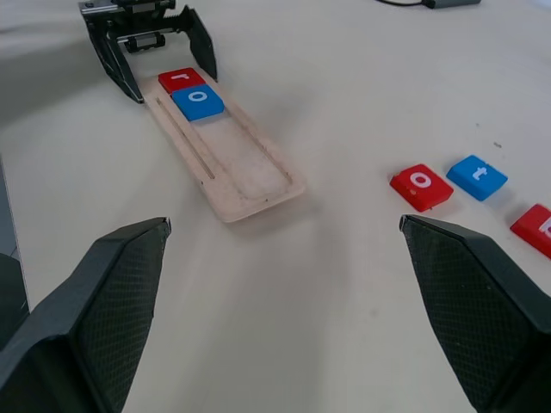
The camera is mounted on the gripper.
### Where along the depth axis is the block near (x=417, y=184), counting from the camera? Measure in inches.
The depth is 9.3 inches.

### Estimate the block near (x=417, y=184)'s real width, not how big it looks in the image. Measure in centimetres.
Looks like 3.3 centimetres.

